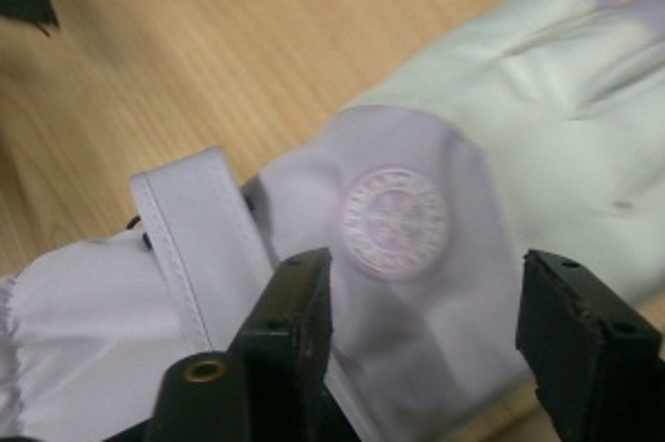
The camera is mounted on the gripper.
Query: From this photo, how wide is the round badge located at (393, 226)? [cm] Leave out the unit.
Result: 2.4
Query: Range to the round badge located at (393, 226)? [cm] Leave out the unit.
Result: 10.7
